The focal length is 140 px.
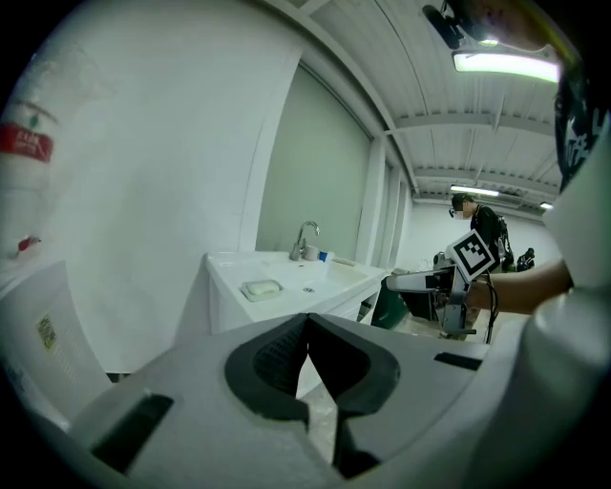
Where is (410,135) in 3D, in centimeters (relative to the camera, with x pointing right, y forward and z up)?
(190.9, 190.1, 196.2)

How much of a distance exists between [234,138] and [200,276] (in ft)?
2.28

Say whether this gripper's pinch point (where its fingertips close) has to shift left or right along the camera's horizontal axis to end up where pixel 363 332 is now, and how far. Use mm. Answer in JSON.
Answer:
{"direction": "right", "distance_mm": 29}

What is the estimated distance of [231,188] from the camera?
0.63 meters

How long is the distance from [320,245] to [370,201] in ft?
3.74

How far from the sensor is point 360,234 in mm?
1986

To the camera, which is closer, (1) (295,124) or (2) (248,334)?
(2) (248,334)

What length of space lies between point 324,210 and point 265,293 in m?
1.11

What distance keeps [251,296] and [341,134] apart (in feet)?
5.93

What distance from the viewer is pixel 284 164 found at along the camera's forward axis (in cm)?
96.9

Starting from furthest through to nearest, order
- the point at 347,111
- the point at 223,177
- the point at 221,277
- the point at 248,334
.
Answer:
1. the point at 347,111
2. the point at 223,177
3. the point at 221,277
4. the point at 248,334

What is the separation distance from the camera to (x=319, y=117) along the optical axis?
1119 millimetres

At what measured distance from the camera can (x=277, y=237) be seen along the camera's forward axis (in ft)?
3.37

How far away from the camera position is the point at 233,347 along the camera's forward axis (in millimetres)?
62

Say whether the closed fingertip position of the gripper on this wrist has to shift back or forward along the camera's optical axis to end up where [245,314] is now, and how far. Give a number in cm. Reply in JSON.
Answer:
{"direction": "forward", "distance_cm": 17.3}

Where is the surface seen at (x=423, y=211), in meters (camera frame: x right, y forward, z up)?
(3.402, 3.447, 0.910)

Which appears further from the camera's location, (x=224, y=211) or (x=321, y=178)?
(x=321, y=178)

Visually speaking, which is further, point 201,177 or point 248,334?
point 201,177

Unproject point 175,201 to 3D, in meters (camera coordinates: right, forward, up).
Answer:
(-0.547, 0.469, 0.172)

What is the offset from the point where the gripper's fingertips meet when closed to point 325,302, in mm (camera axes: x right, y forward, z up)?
(50, 306, -127)

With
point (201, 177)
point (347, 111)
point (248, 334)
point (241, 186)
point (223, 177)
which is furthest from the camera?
point (347, 111)

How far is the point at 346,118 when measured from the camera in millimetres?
1421

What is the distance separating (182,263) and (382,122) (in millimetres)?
2970

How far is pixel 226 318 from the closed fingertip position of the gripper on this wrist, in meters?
0.46

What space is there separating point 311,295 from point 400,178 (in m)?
3.34

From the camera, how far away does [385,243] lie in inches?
101.69

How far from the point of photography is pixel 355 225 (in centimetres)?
188.8
